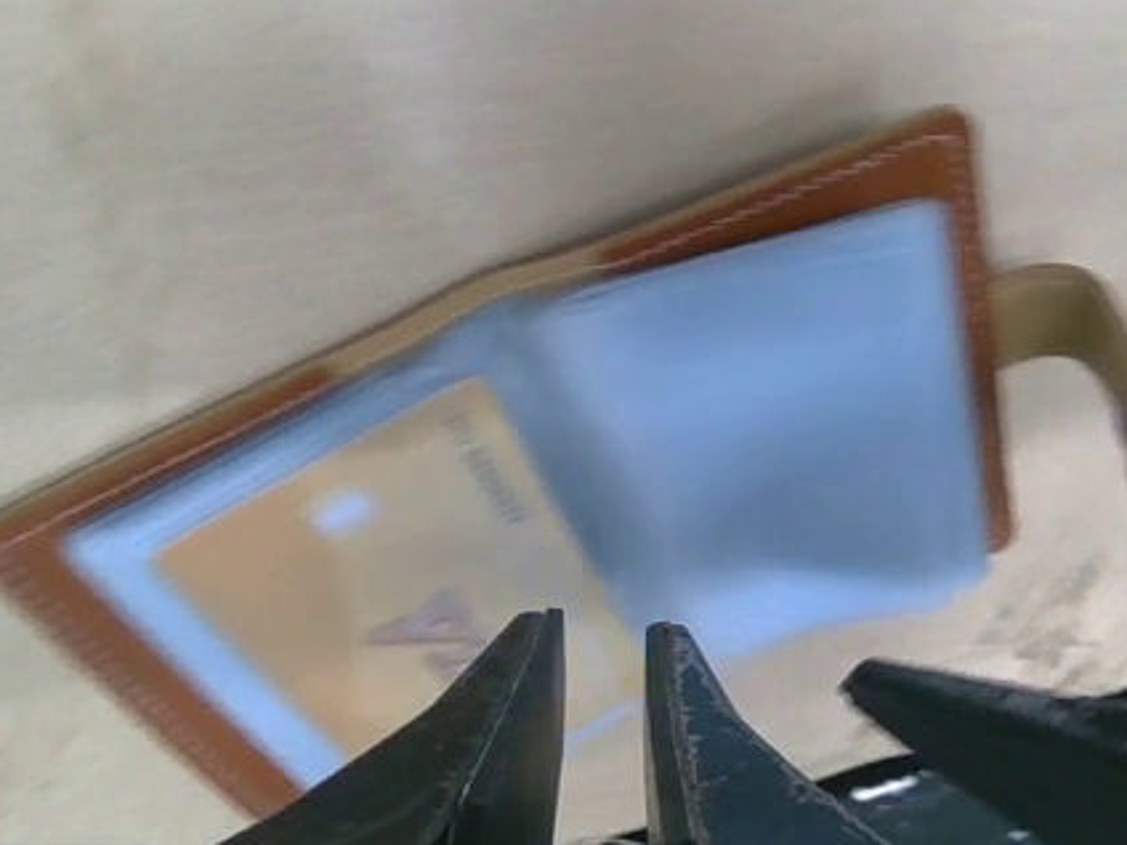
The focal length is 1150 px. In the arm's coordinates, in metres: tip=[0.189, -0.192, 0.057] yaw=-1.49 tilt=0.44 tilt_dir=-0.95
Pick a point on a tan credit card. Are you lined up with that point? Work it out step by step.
Tan credit card: at (376, 564)
Where the gripper would land: (513, 467)
Error right in the picture: about -0.023 m
Error up in the picture: about -0.014 m
Picture right, in the arm's axes = (cos(yaw), sin(yaw)) = (cos(-1.49), sin(-1.49)) = (0.081, -0.997)
Picture up, in the arm's axes = (-sin(yaw), cos(yaw)) = (0.997, 0.081)
Move = error right * picture right + error up * picture up = -0.023 * (0.081, -0.997) + (-0.014) * (0.997, 0.081) = (-0.016, 0.022) m
Goal = tip + move = (0.189, -0.192) + (-0.016, 0.022) = (0.173, -0.170) m
Length of the move = sqrt((-0.016)^2 + 0.022^2) = 0.027 m
Lined up (within 0.02 m)? 0.027 >= 0.02, so no
